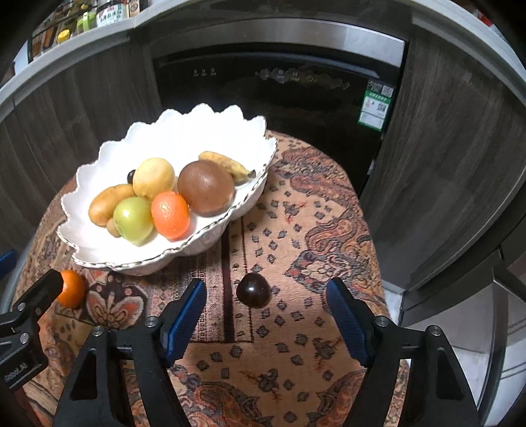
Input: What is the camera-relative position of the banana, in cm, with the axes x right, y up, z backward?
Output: [-3.5, 6.5, -21.7]
